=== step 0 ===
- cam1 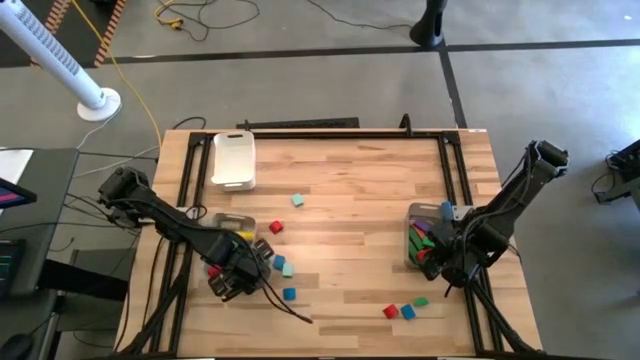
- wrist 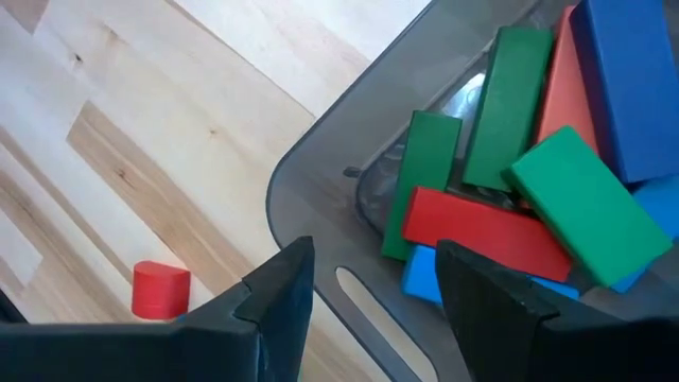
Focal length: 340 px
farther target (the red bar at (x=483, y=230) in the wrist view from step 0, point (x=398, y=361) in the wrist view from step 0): point (x=398, y=361) in the wrist view from step 0
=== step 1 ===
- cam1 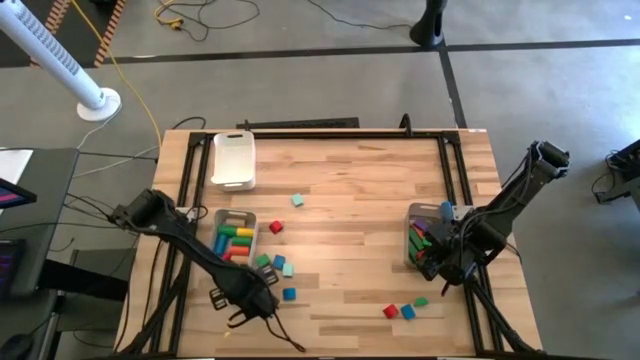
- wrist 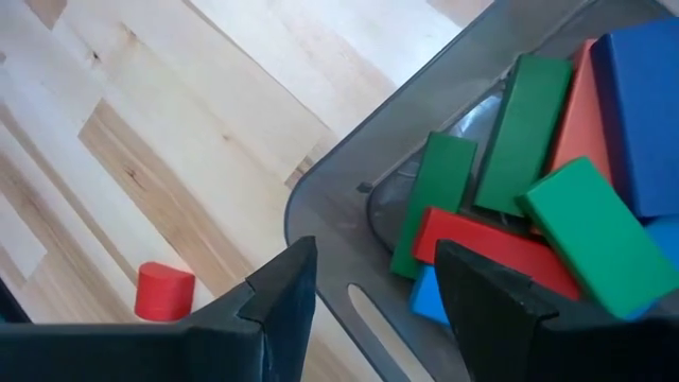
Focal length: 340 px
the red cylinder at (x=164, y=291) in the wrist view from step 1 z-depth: 22 cm
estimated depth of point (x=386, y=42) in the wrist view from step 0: 19 cm
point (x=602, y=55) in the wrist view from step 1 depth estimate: 14 cm
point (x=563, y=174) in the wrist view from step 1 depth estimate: 14 cm
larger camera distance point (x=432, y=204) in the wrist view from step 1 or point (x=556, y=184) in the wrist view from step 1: point (x=432, y=204) in the wrist view from step 1
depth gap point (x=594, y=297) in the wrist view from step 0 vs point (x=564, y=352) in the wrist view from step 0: 11 cm
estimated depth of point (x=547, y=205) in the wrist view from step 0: 14 cm
